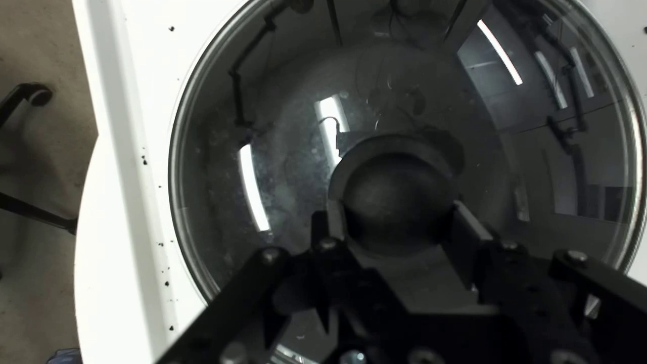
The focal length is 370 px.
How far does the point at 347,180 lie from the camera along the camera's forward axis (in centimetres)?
16.9

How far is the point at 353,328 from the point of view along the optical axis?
91 millimetres

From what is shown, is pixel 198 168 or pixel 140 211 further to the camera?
pixel 140 211

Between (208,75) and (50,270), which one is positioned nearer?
(208,75)

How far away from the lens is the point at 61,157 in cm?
121.1

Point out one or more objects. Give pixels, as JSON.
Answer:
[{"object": "lid", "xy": [288, 100]}]

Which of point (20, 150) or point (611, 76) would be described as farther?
point (20, 150)

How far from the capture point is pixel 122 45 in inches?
13.52

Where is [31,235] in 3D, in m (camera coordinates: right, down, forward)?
(-1.004, 0.181, 1.276)

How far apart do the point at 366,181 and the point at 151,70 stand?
10.99 inches

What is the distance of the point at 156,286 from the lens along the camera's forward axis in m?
0.370

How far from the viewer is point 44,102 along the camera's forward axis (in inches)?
46.42

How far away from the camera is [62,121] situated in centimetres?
118.8

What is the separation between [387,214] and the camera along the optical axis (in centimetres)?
15.8

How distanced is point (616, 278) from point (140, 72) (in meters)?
0.377

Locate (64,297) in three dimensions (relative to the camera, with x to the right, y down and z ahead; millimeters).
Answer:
(-904, 400, 1298)

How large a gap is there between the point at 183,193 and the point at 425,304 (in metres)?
0.157

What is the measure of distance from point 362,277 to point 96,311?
39.8 cm
